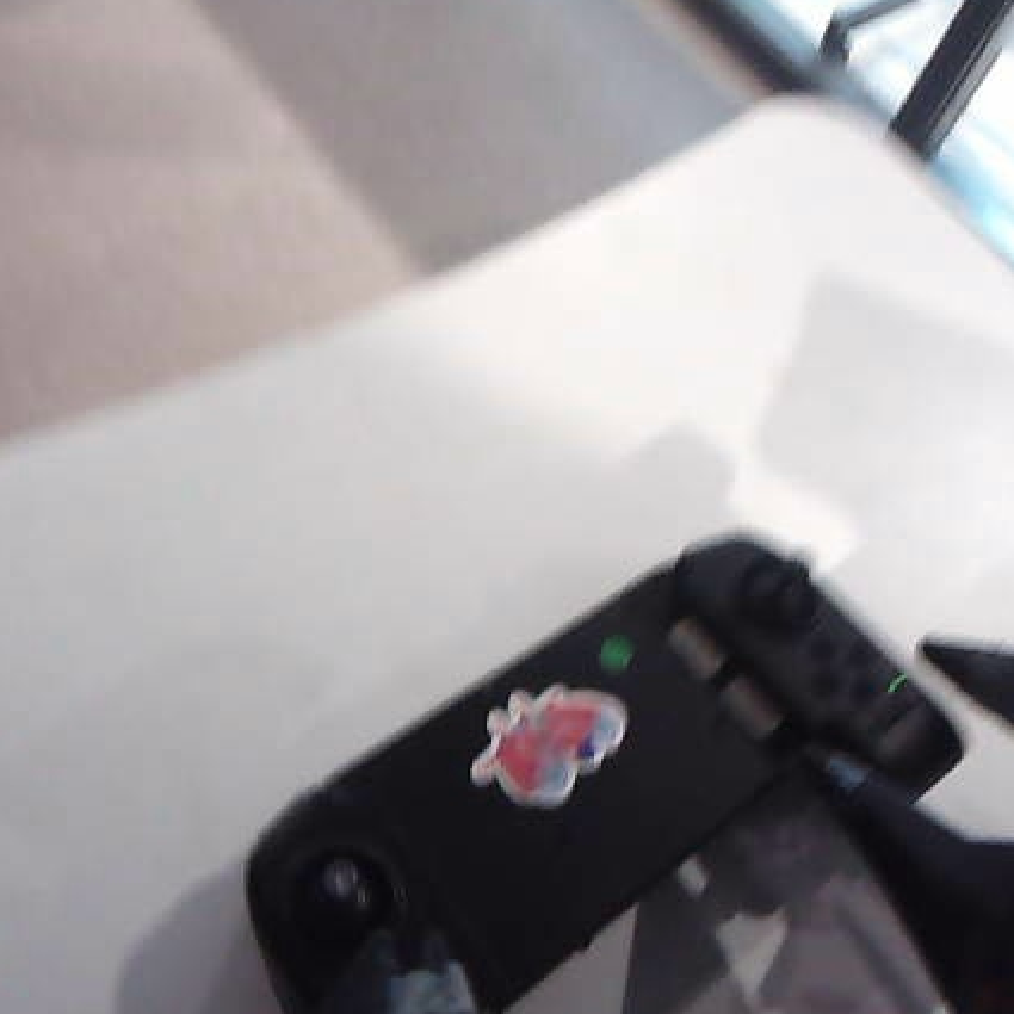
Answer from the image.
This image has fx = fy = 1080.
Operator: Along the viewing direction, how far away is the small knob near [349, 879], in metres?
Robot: 0.289 metres
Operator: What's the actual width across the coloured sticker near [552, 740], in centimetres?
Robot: 3.6 centimetres
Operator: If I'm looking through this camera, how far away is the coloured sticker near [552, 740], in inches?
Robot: 13.0 inches
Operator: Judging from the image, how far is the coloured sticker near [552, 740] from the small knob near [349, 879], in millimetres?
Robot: 75 millimetres
